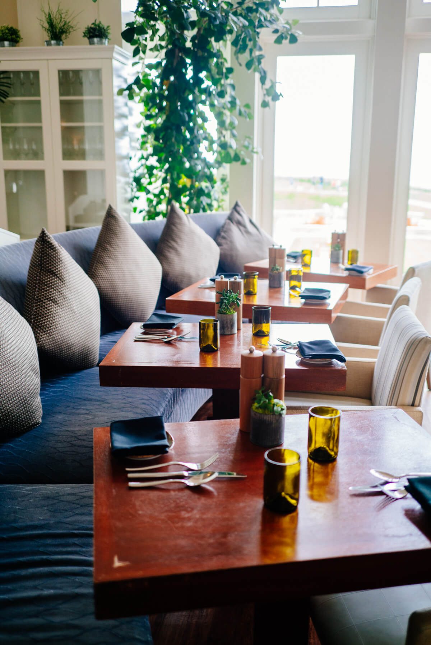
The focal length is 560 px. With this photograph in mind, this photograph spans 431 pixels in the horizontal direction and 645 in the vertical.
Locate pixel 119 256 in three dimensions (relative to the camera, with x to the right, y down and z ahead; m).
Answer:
(-0.46, -0.32, 2.73)

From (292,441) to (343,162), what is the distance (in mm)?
3716

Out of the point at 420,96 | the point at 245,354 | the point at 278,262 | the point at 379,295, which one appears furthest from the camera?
the point at 420,96

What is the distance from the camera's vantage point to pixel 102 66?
4.16m

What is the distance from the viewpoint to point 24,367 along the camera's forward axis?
1631 millimetres

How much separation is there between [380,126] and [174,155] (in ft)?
5.10

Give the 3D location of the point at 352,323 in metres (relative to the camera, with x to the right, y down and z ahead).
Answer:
(0.66, 0.01, 2.71)

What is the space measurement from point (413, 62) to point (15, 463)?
158 inches

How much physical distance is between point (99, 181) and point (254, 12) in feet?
5.39

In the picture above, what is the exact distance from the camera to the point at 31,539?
3.88ft

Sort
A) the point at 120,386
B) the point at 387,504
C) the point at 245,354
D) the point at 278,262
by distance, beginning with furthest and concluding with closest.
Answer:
the point at 278,262 → the point at 120,386 → the point at 245,354 → the point at 387,504

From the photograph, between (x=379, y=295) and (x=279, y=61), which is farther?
(x=279, y=61)

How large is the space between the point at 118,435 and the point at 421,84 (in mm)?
4050

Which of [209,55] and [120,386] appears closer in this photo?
[120,386]

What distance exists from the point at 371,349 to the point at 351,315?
0.64 meters

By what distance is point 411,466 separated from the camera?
1.05 meters

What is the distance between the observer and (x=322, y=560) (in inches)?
31.2

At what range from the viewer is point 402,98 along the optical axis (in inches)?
166

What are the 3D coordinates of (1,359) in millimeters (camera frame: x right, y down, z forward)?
(-586, 101, 1545)

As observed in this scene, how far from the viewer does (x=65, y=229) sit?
4.53 metres

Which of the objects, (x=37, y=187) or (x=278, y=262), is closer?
(x=278, y=262)

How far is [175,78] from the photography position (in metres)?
3.56

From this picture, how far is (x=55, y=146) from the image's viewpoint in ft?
14.4
